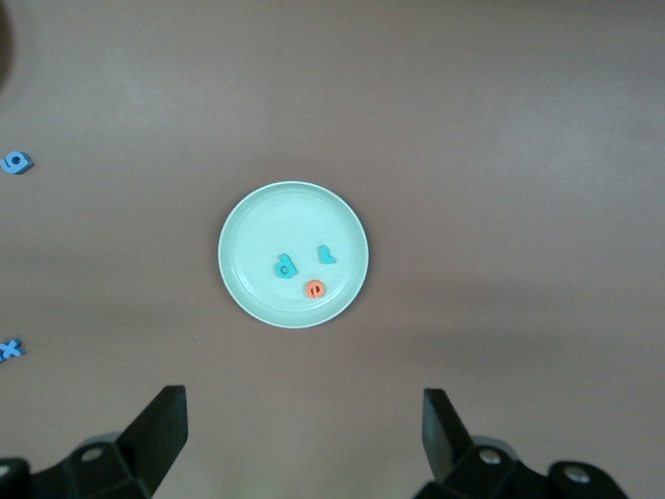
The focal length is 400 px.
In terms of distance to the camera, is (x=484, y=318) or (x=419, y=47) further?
(x=484, y=318)

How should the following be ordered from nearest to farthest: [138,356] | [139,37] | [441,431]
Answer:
1. [441,431]
2. [139,37]
3. [138,356]

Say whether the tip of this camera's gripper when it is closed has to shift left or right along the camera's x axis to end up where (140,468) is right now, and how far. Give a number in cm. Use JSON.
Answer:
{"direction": "left", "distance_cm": 4.5}

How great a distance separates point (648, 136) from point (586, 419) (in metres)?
0.420

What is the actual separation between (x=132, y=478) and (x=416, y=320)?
0.504m

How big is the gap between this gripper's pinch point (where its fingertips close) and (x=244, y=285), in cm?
40.6

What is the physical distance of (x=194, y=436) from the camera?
606 millimetres

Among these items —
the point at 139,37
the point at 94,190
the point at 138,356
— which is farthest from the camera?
the point at 138,356

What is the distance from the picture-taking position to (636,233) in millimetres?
560

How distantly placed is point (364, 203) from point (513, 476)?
1.522ft

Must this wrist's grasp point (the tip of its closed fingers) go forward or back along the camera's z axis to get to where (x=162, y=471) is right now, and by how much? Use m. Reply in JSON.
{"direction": "back", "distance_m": 0.034}

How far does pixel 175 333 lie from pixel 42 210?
24.4 cm

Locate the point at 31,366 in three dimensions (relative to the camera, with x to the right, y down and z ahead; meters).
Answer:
(-0.443, 0.168, 0.581)

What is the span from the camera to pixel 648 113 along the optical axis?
0.531m

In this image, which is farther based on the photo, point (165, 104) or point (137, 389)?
point (137, 389)

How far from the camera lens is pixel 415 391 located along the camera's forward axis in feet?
1.958

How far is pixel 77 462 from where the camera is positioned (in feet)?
0.333

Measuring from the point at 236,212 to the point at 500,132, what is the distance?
1.197 ft

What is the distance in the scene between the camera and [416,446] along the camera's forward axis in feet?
2.012

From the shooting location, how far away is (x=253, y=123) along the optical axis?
0.525m

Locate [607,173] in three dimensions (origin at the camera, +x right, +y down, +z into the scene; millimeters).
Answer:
(372, -107, 544)

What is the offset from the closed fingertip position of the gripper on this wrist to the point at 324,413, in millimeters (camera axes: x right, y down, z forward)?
(-5, 183, 437)

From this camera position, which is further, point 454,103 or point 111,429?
point 111,429

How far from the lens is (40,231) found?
1.789 feet

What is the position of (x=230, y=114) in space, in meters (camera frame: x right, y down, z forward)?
(-0.137, -0.178, 0.523)

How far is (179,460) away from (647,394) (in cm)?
72.1

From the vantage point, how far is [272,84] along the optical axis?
20.35 inches
